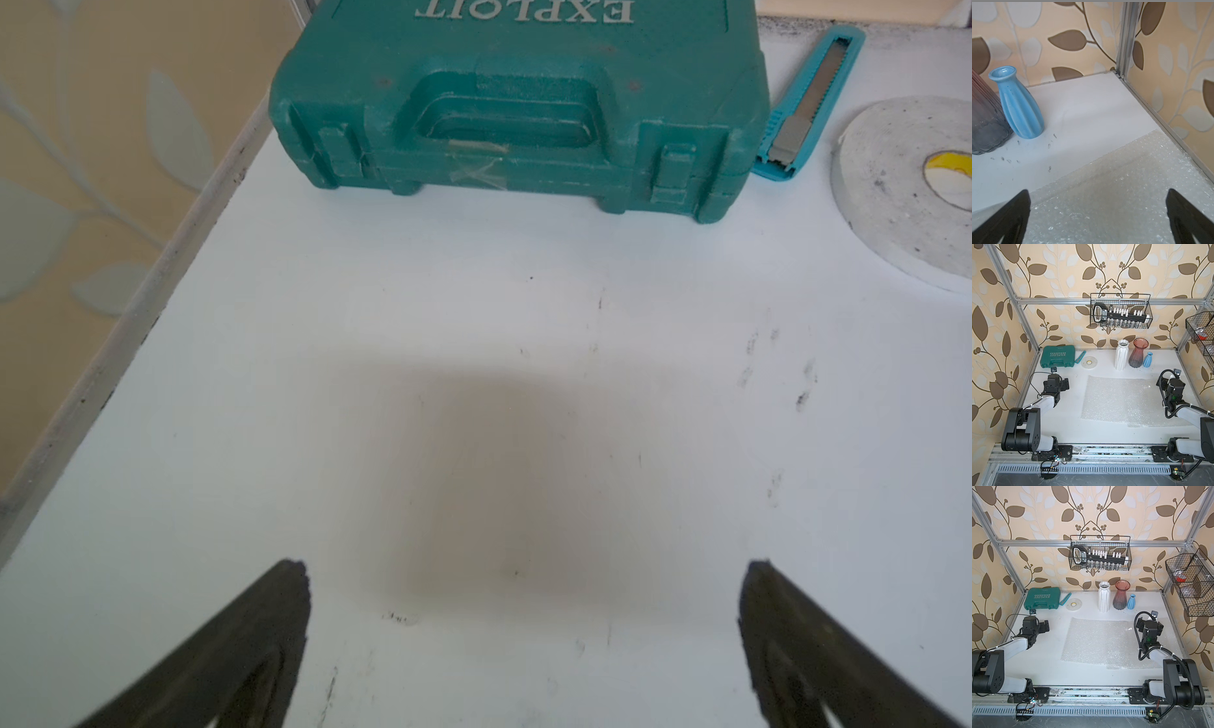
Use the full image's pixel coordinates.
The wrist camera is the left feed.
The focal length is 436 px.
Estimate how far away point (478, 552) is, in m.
0.172
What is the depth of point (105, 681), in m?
0.163
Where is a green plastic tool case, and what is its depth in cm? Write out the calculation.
Position in the image: (521, 77)
Edge pixels: (271, 85), (766, 85)
Size in the image = 766 - 271 = 495 px
Real size ≈ 23.5 cm
Distance from the camera = focal length × real size / size in the image = 436 × 23.5 / 495 = 20.7 cm
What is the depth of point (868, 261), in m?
0.221
